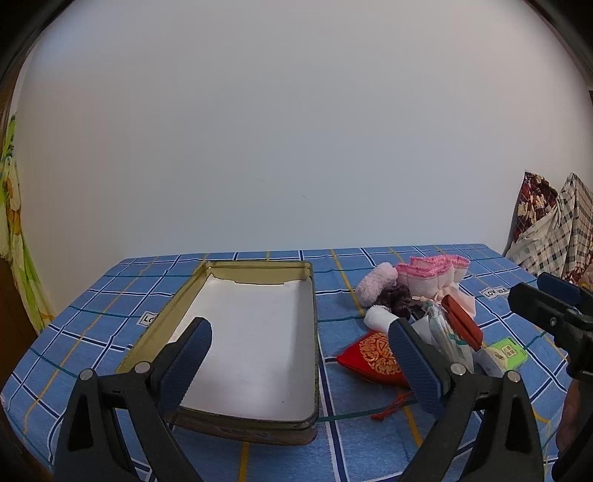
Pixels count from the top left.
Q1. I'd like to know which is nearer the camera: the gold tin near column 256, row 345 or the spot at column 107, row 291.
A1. gold tin near column 256, row 345

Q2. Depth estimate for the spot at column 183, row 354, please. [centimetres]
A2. 7.9

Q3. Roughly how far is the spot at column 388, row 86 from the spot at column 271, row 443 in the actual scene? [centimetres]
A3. 68.8

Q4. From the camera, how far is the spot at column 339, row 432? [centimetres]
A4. 15.8

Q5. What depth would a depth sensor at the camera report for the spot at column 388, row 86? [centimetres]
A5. 41.9

